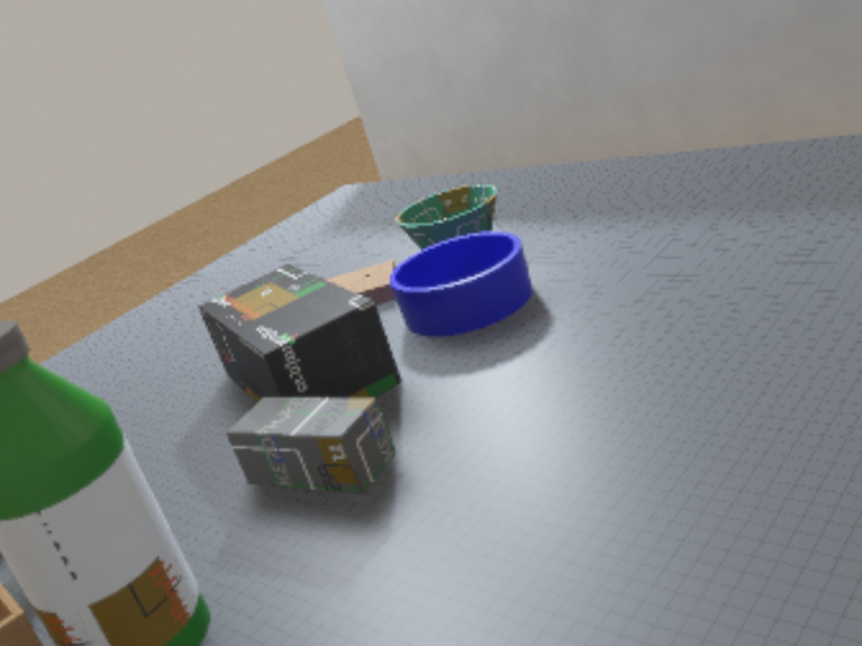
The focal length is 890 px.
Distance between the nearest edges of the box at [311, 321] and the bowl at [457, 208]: 109 millimetres
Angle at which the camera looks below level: 23 deg
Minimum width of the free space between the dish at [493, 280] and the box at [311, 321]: 43 millimetres
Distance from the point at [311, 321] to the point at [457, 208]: 282 millimetres
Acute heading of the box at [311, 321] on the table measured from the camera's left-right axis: 59 deg
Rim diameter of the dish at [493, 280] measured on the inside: 92 millimetres
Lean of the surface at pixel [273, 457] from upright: 0 deg
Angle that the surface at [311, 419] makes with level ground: 0 deg
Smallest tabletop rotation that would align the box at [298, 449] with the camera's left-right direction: 28 deg
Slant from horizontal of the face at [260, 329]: 1 deg
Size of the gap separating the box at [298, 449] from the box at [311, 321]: 9 millimetres
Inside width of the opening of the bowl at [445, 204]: 84 millimetres
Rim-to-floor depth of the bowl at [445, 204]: 40 millimetres
